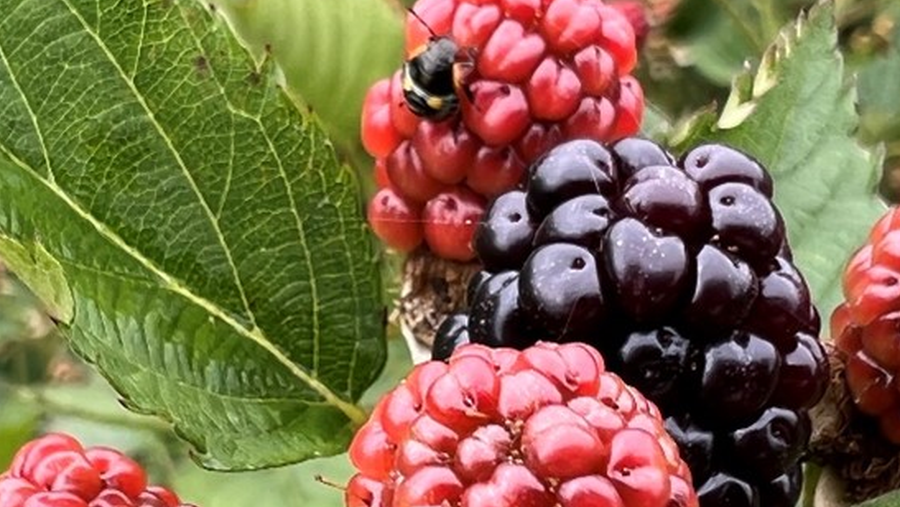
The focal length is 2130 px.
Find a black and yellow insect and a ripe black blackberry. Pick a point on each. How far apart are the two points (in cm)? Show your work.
Black and yellow insect: at (435, 76), depth ~ 13.7 cm
Ripe black blackberry: at (667, 308), depth ~ 12.2 cm
Offset in the image plane ~ 2.0 cm
Depth offset = 13.7 - 12.2 = 1.5 cm
Straight-line distance = sqrt(offset in the image plane**2 + depth offset**2) = sqrt(2.0**2 + 1.5**2) = 2.5 cm
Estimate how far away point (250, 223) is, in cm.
13.7
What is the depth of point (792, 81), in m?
0.151
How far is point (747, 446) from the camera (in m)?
0.124
